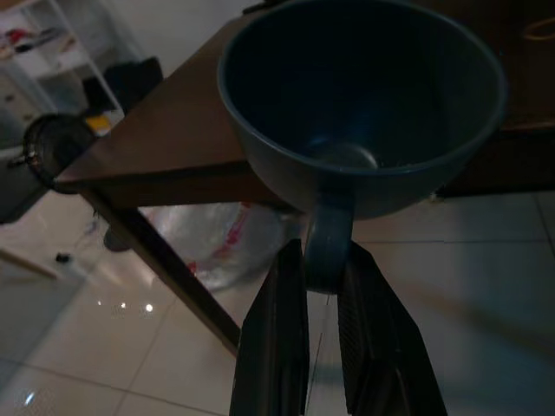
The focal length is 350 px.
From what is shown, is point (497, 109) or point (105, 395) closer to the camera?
point (497, 109)

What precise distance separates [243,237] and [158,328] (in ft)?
1.282

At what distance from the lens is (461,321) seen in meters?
0.808

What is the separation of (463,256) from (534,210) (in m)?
0.226

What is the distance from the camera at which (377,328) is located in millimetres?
71

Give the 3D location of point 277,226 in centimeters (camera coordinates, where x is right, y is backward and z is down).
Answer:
(-0.1, -116.9, 7.4)

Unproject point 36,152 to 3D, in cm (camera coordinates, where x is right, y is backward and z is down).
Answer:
(-84.1, -123.2, -18.3)

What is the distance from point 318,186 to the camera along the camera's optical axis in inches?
3.97

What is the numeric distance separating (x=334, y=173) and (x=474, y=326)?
875 mm

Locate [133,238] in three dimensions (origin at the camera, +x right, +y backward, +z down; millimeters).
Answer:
(-234, -572, 56)

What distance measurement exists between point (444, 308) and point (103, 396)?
0.950 metres

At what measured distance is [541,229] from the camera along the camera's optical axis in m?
0.879

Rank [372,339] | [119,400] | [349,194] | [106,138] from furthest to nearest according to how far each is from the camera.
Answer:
[119,400] → [106,138] → [349,194] → [372,339]

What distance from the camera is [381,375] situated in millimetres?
67

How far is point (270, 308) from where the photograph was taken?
0.250ft

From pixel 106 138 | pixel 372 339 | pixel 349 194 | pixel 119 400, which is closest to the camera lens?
pixel 372 339

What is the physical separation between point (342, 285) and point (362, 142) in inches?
3.96

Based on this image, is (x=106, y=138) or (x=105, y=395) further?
(x=105, y=395)

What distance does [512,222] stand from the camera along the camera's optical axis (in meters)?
0.922

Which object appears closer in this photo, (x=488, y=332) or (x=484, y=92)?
(x=484, y=92)

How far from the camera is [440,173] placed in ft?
0.324

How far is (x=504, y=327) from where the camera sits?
0.782 m

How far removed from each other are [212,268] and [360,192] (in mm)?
1021
